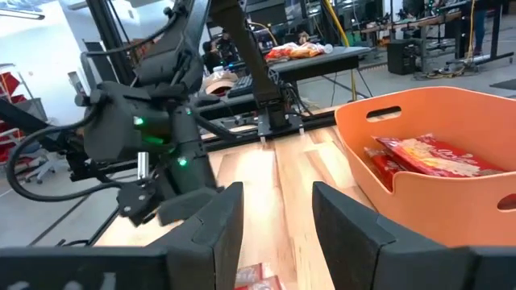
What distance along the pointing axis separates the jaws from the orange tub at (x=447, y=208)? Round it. roughly 0.10m
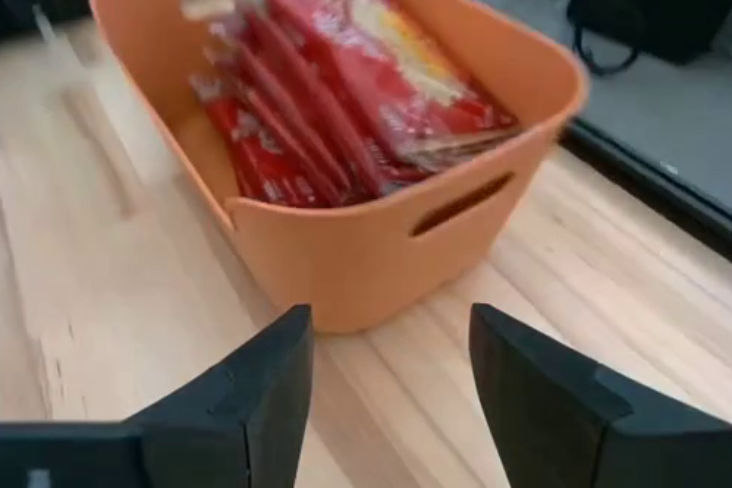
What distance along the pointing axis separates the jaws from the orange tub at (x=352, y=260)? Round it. roughly 0.09m
